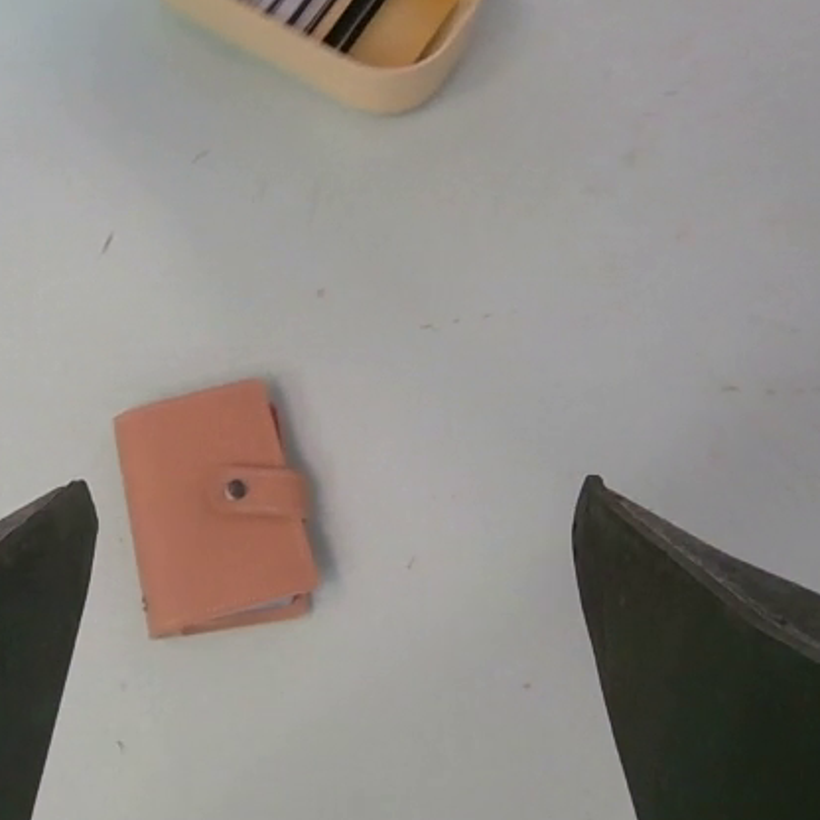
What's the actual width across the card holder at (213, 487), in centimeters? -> Roughly 8.0 centimeters.
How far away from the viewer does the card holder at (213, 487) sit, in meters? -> Roughly 0.388 meters.
